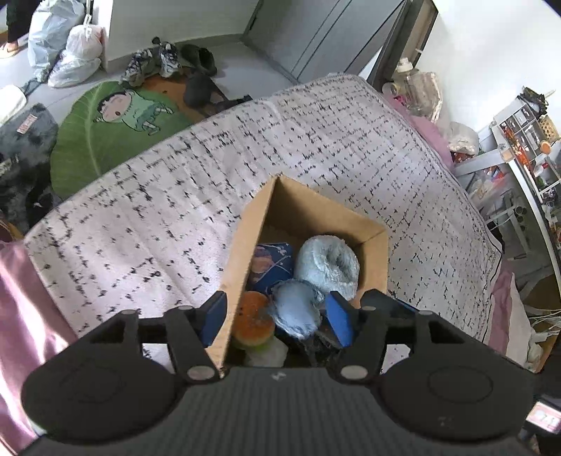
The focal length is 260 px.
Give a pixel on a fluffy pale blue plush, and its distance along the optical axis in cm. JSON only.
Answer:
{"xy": [328, 261], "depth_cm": 27.8}

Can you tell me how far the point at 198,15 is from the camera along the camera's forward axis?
96.5cm

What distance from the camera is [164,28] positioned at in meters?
0.896

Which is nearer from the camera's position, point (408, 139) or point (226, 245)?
point (226, 245)

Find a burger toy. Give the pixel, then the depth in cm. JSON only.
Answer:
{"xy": [254, 317], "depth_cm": 24.3}

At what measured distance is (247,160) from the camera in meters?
0.380

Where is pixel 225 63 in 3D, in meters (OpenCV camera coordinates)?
(-0.289, -0.950, 1.209)

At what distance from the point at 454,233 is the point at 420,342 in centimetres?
61.3

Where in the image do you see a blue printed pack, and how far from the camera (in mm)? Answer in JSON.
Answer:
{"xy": [272, 261], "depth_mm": 294}

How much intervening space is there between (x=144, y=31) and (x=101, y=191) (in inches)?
45.14

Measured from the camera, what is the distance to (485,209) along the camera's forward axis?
0.927m

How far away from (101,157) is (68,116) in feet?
0.972

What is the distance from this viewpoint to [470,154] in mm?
756

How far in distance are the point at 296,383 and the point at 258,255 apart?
23.6cm

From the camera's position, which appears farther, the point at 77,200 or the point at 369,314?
the point at 77,200

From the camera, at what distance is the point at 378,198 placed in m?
0.462

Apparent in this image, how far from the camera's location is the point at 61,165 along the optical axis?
65.1 centimetres

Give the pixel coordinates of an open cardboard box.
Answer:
[242,253]

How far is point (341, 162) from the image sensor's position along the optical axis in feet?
1.542

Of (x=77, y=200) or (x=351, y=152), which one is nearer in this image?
(x=77, y=200)

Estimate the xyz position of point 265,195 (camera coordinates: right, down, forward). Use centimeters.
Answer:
(-1.3, -4.0, 26.6)
